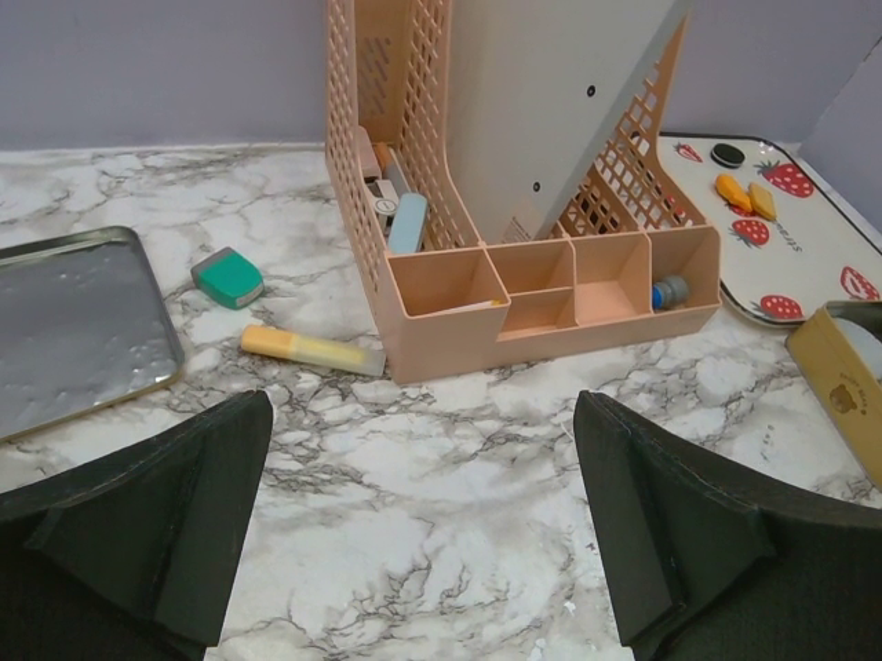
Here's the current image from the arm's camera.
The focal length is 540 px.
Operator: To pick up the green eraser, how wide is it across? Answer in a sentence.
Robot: The green eraser measures 5.7 centimetres across.
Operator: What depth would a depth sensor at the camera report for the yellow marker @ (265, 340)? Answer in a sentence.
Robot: In this image, the depth of the yellow marker @ (265, 340) is roughly 43.7 centimetres.
